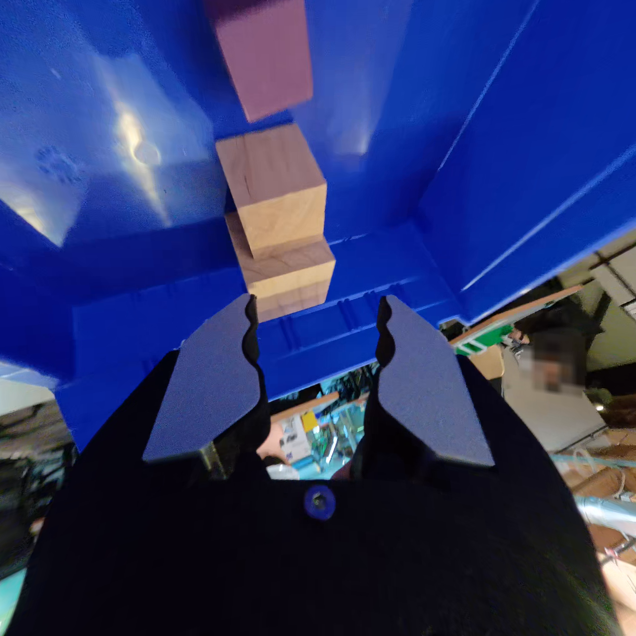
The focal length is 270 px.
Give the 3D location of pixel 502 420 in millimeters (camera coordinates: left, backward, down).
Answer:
(-47, -69, 26)

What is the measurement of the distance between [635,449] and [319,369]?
656.4cm

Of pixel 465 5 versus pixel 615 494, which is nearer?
pixel 465 5

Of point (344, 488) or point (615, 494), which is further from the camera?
point (615, 494)

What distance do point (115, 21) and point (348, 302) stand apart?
0.171 meters

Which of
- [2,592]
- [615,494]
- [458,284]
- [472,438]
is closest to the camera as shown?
[472,438]

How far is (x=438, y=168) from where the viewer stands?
0.617ft

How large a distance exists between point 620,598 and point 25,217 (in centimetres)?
477.8

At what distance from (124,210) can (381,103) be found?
0.453ft

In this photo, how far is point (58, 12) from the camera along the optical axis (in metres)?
0.075

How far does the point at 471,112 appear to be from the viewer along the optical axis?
156 millimetres

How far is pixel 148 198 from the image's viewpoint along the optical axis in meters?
0.131

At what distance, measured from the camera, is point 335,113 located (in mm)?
129

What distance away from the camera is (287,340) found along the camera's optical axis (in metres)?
0.192

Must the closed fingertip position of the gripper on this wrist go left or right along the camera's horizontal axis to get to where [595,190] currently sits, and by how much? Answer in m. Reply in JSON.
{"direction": "right", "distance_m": 0.125}

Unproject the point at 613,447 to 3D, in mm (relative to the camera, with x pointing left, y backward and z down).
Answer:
(-5348, -4827, 2346)

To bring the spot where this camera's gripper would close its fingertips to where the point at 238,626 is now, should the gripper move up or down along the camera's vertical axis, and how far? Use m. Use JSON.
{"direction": "down", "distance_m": 0.053}

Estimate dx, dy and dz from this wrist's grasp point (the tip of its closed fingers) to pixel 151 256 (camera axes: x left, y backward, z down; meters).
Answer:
(0.103, -0.021, -0.028)

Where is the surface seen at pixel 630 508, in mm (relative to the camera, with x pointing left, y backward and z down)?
(-3005, -2563, 1831)

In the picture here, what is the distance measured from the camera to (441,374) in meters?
0.082

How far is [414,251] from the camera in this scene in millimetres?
227

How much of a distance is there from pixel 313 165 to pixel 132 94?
6.9 cm

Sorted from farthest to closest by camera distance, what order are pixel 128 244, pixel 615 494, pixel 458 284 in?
pixel 615 494 > pixel 458 284 > pixel 128 244

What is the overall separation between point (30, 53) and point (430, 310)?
0.762ft

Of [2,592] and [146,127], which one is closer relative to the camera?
[146,127]

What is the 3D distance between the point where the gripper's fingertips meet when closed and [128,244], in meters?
0.113

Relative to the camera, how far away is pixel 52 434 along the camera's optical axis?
2.439 m
